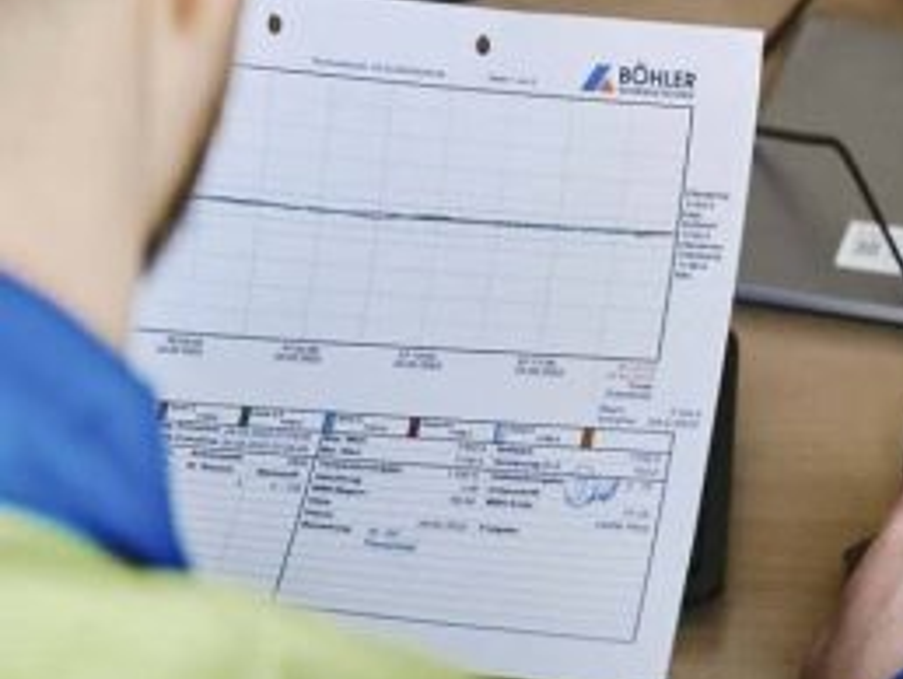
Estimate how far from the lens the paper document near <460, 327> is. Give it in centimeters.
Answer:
About 198.9cm from the camera.
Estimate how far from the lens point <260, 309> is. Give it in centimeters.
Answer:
About 200.1cm from the camera.
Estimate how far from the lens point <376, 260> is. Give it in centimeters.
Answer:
About 200.9cm from the camera.
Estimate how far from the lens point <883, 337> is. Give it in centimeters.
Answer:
About 210.1cm from the camera.
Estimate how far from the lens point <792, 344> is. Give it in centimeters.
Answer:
About 209.9cm from the camera.
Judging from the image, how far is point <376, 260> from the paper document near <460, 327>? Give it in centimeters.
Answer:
My estimate is 5.1cm.
